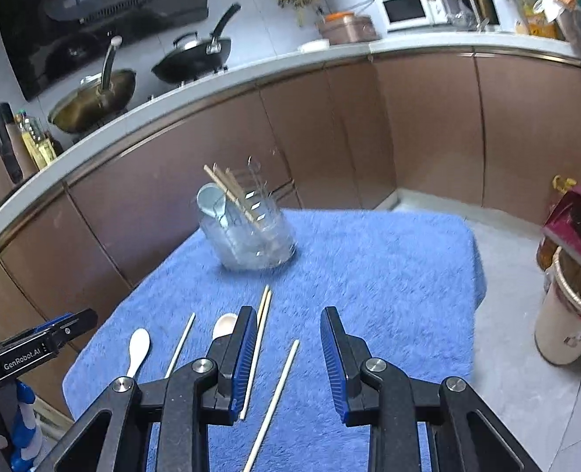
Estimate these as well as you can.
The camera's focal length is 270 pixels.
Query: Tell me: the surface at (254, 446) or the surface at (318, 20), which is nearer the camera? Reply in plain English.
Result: The closer one is the surface at (254, 446).
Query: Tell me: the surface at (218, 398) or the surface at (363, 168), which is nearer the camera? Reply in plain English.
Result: The closer one is the surface at (218, 398).
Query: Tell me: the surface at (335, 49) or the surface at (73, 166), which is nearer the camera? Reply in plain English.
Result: The closer one is the surface at (73, 166).
